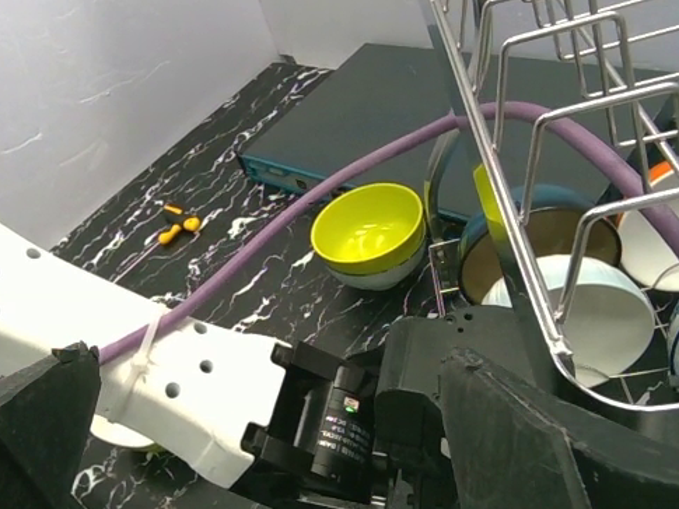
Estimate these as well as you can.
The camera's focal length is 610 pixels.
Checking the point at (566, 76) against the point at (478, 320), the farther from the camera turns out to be the point at (566, 76).
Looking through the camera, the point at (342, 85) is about 87.5 cm away.
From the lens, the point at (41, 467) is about 10.9 cm away.
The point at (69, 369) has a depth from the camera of 12.5 cm.
